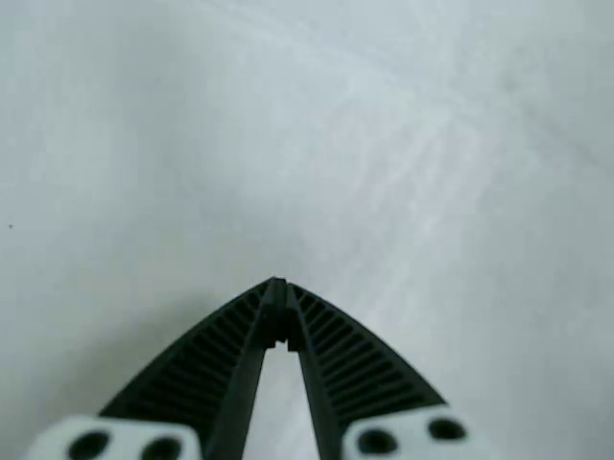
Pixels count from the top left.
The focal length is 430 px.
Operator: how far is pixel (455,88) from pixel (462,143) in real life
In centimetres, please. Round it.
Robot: 2 centimetres
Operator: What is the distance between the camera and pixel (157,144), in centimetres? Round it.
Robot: 17 centimetres
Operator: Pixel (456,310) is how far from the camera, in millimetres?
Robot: 149 millimetres
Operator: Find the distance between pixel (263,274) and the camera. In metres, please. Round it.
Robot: 0.16 metres
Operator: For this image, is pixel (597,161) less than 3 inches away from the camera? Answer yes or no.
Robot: no
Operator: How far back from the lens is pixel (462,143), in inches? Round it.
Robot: 6 inches
